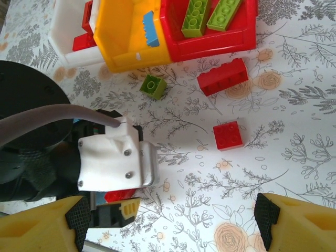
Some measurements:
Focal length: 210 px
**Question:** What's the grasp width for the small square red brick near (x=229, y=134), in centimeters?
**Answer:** 3.1 centimeters

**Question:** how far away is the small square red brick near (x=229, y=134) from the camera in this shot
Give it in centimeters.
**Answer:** 26.0 centimeters

